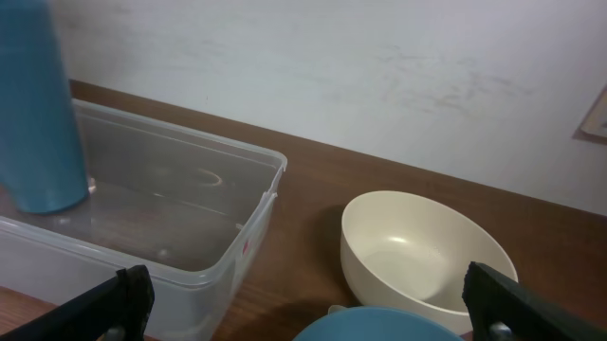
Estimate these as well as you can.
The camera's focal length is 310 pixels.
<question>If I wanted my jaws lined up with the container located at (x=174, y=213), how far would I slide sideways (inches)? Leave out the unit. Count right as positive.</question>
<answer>-6.1</answer>
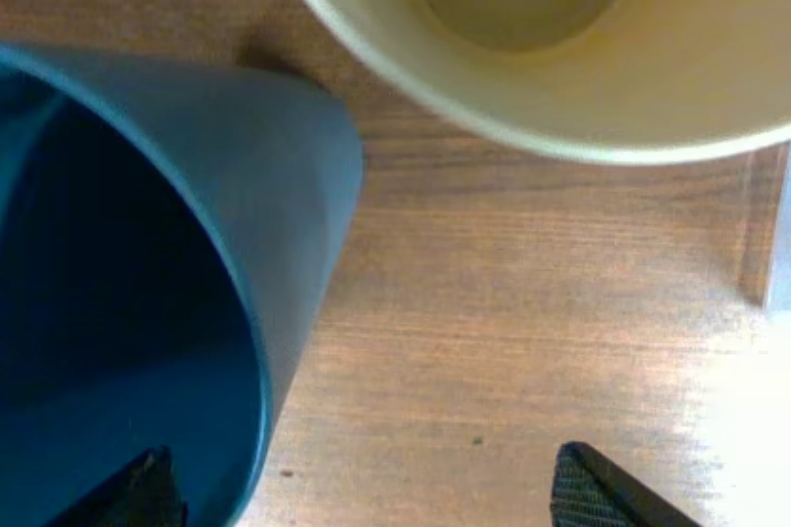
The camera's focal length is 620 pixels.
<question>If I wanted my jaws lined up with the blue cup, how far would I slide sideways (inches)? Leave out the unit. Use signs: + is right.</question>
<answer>-3.3</answer>
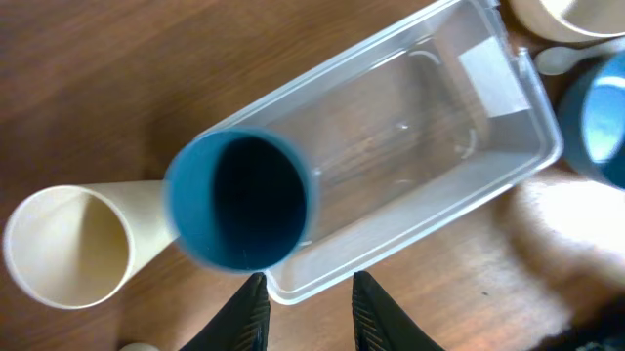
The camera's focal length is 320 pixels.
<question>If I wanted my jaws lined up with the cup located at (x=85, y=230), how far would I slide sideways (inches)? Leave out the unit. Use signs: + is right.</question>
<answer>-8.5</answer>
